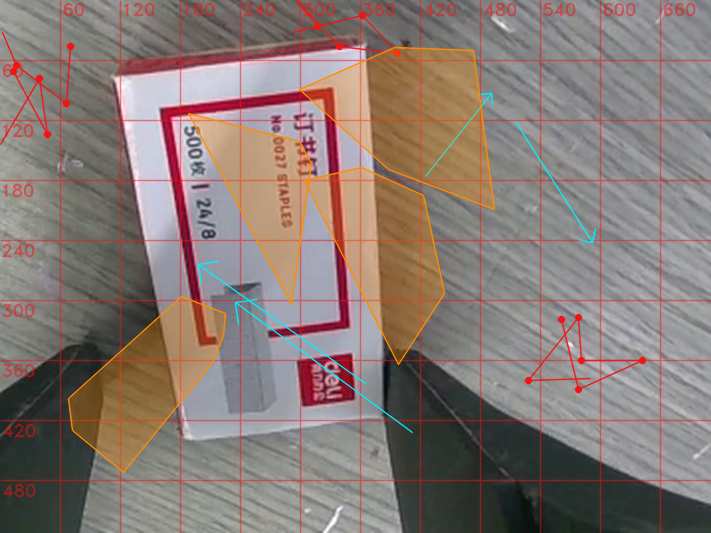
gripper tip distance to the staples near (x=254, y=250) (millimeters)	30
